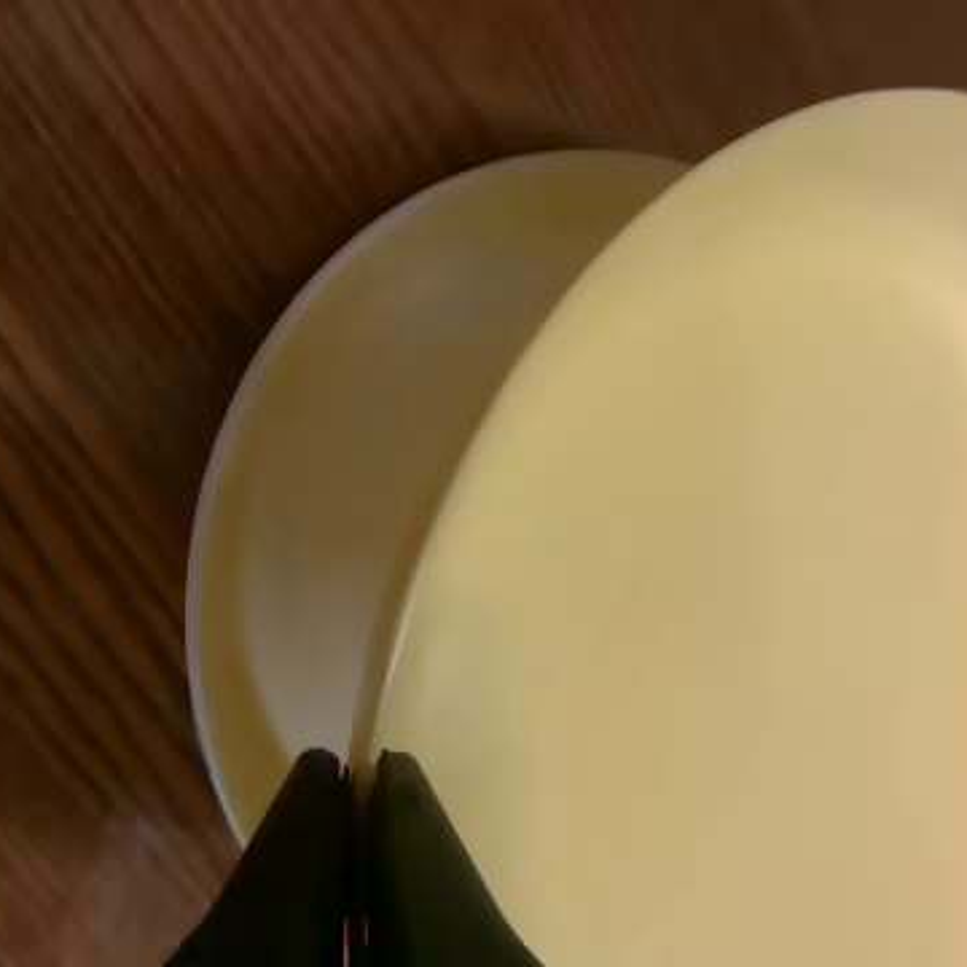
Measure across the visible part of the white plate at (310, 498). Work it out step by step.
True span ≈ 13.2 cm
Edge pixels: (199, 731), (530, 156)
Span in the image = √((530 - 199)² + (731 - 156)²) = 663 px
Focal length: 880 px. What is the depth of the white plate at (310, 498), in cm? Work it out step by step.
Distance from the camera = focal length × true span / span in the image = 880 × 13.2 / 663 = 17.5 cm
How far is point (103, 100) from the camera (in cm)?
17.0
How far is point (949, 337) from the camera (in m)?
0.14
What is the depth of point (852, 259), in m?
0.13
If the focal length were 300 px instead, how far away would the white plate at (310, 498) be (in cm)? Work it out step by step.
Distance from the camera = focal length × true span / span in the image = 300 × 13.2 / 663 = 6.0 cm
